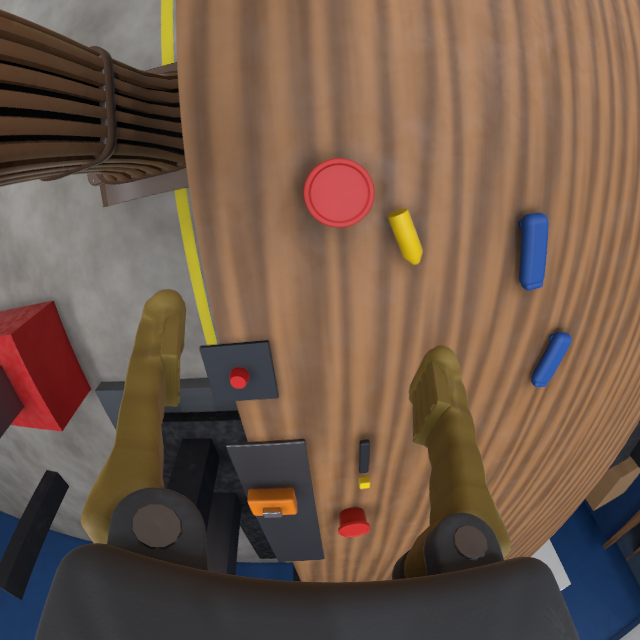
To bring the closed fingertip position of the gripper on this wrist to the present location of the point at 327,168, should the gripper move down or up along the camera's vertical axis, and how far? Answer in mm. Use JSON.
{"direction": "up", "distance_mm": 162}

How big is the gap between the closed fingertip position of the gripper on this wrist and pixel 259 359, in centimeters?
31.9

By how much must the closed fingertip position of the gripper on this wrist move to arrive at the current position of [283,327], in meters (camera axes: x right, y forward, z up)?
(-0.043, 0.296, 0.001)

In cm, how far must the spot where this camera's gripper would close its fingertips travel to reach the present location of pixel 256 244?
27.2

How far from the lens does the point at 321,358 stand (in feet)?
1.500

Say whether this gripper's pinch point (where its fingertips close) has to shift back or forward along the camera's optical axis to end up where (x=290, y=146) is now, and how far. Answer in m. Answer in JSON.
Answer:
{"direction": "forward", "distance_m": 0.192}

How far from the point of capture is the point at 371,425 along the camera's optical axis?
0.527m

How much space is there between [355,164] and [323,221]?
6.7cm

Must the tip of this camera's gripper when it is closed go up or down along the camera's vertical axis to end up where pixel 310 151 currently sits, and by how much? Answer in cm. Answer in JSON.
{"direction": "up", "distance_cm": 20.1}

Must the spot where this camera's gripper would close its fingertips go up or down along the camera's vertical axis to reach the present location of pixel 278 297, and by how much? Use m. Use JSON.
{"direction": "up", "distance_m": 0.040}

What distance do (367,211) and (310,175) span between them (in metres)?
0.069

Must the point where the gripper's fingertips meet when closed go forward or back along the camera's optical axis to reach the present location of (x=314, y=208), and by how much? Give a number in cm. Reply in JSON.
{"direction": "forward", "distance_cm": 18.0}

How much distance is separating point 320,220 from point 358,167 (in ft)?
0.220

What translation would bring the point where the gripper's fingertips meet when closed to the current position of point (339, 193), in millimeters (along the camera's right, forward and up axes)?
(25, 175, 139)

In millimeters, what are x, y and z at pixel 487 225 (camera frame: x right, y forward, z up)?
(223, 381, 126)

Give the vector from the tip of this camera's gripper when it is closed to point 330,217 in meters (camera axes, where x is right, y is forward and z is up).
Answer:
(0.017, 0.186, 0.116)

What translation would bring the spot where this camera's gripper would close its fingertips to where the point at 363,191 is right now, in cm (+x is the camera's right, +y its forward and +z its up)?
(5.0, 17.6, 14.2)

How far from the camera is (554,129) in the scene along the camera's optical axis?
0.317m

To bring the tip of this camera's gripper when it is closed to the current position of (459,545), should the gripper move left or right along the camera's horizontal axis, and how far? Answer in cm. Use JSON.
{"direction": "right", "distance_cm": 3.6}

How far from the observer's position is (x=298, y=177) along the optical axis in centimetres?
34.5
